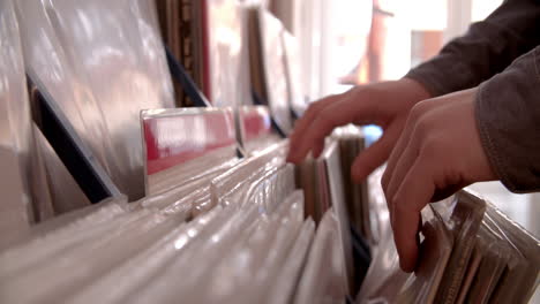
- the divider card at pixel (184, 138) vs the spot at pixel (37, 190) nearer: spot at pixel (37, 190)
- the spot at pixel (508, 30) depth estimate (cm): 117.9
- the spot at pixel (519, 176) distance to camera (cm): 71.4
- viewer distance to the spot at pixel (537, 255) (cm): 65.6
